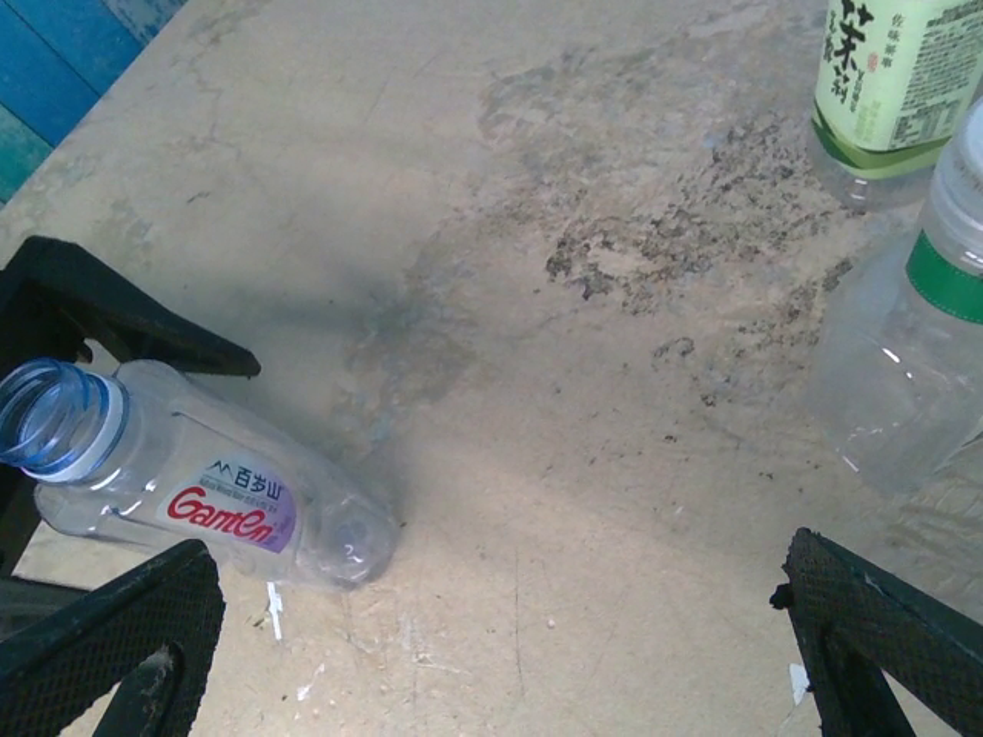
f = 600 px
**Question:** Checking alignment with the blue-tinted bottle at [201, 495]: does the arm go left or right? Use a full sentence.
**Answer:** To reach the blue-tinted bottle at [201, 495], the hand has to go left.

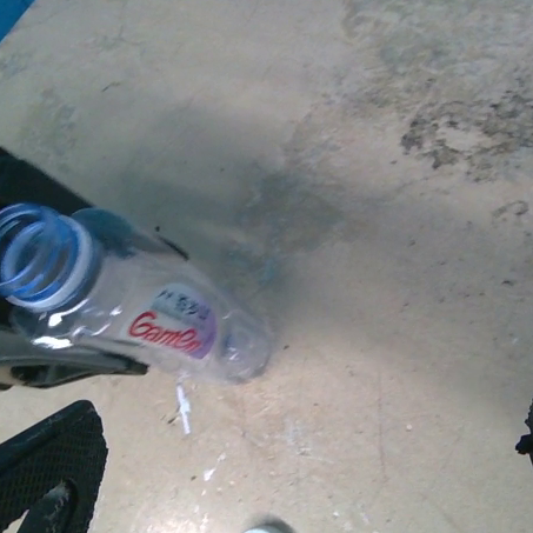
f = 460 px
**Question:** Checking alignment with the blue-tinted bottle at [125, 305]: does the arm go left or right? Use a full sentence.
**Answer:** To reach the blue-tinted bottle at [125, 305], the hand has to go left.

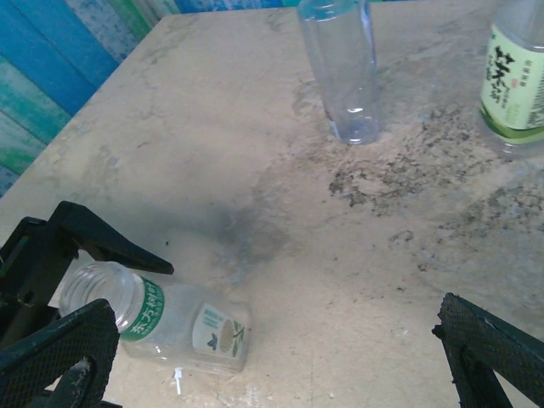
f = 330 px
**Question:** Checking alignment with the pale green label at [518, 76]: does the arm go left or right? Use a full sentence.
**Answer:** To reach the pale green label at [518, 76], the hand has to go right.

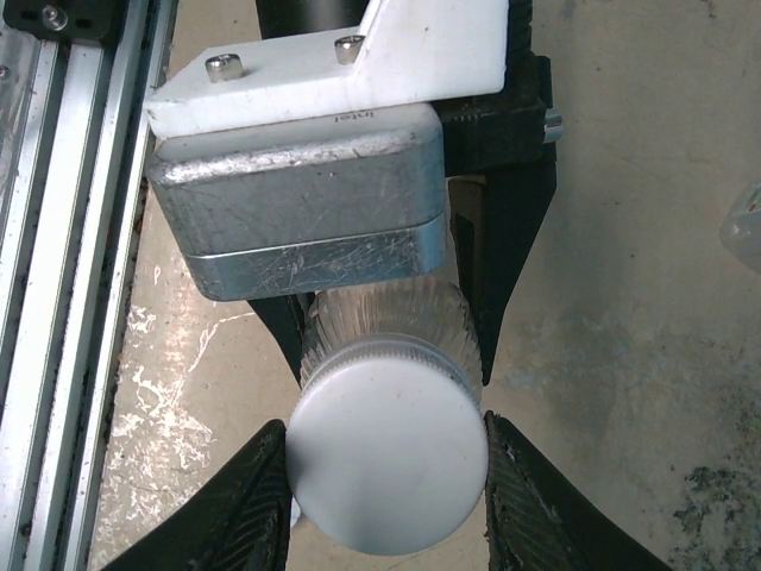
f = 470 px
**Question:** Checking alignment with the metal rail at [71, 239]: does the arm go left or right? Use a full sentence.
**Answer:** To reach the metal rail at [71, 239], the hand has to go left.

